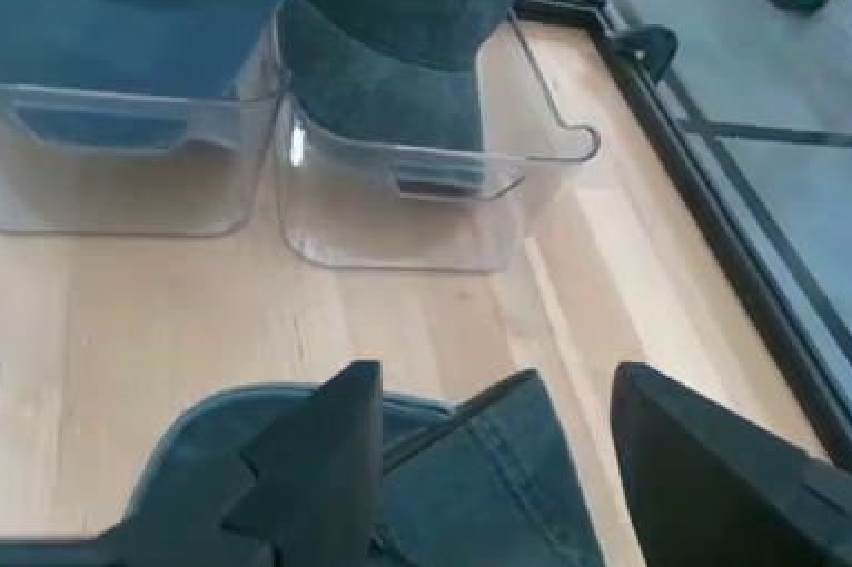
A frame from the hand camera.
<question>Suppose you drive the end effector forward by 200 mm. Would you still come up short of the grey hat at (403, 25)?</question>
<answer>yes</answer>
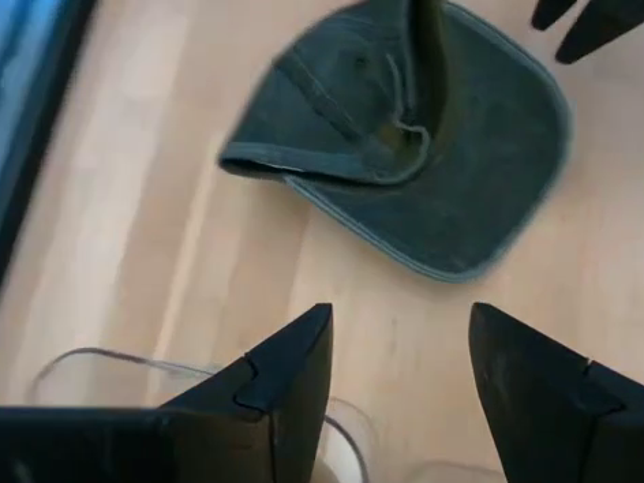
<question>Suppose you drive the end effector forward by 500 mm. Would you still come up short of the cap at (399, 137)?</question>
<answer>no</answer>
